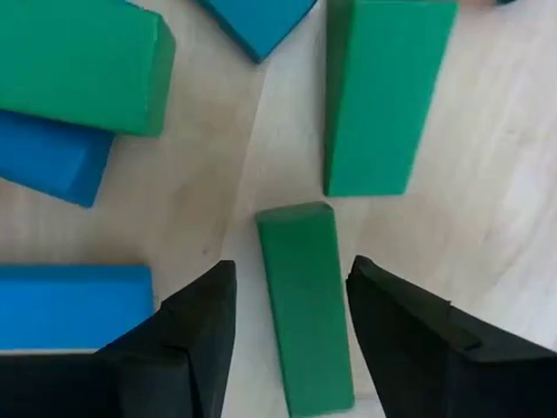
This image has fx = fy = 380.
Question: Estimate the straight-line distance from the gripper tips to the small green block located at [304, 304]. Give it in cm.
Answer: 1.8 cm

